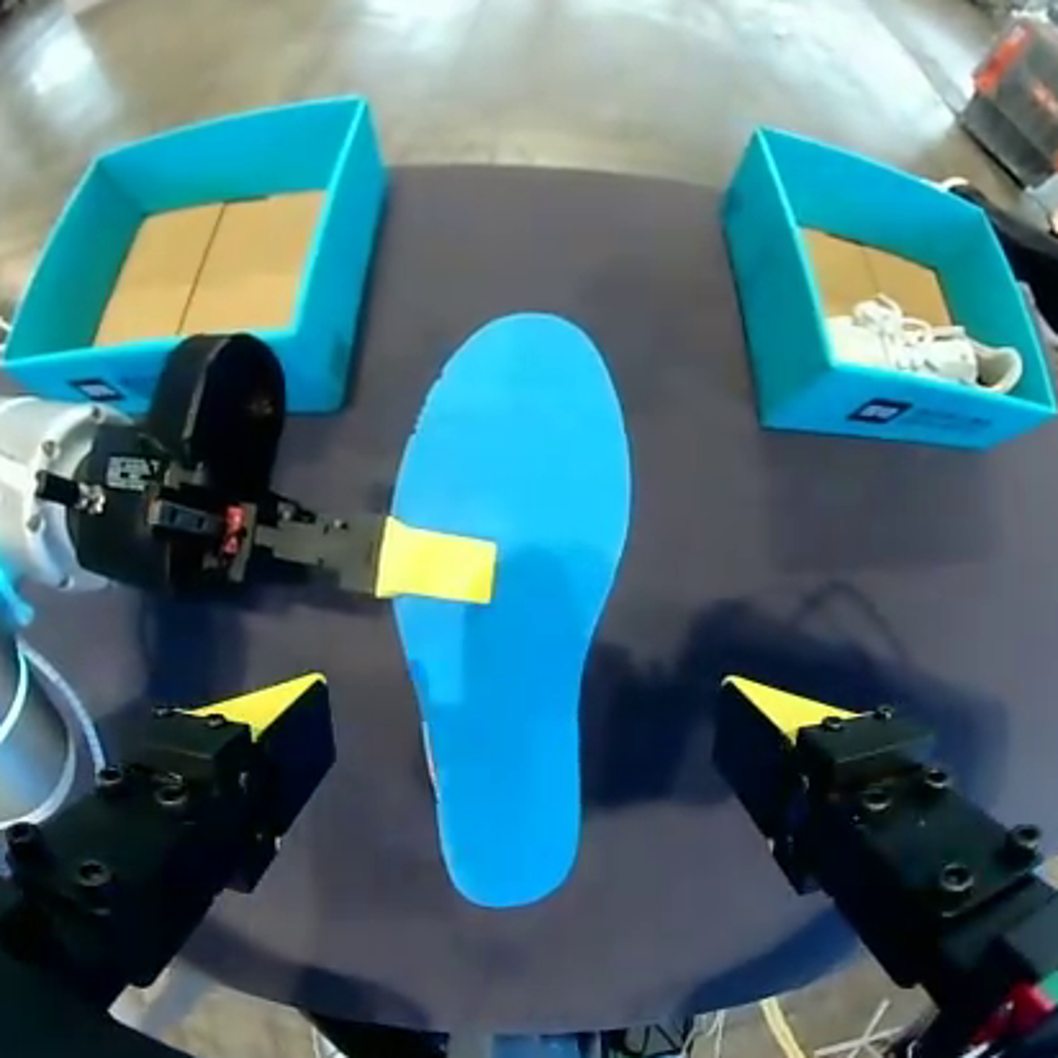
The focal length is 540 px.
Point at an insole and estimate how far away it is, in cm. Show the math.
Location: (504, 604)
Endpoints: (396, 611), (604, 611)
Size in pixels = 604 - 396 = 208 px
Physical size ≈ 7.5 cm
Distance from the camera = focal length × physical size / size in pixels = 540 × 7.5 / 208 = 19.5 cm
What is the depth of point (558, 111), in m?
1.678
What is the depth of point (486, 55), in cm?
176.7
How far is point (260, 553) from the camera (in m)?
0.177
